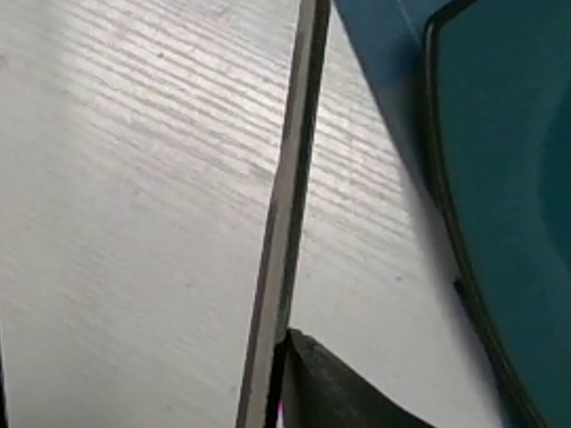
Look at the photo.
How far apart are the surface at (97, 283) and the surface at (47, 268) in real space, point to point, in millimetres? 19
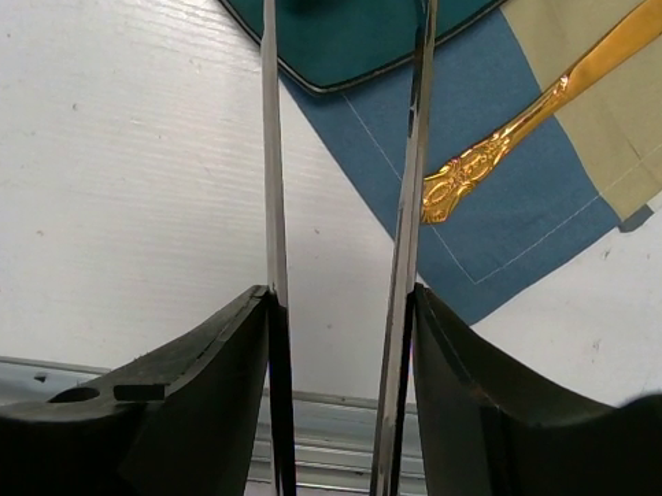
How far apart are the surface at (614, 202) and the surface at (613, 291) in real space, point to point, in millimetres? 53
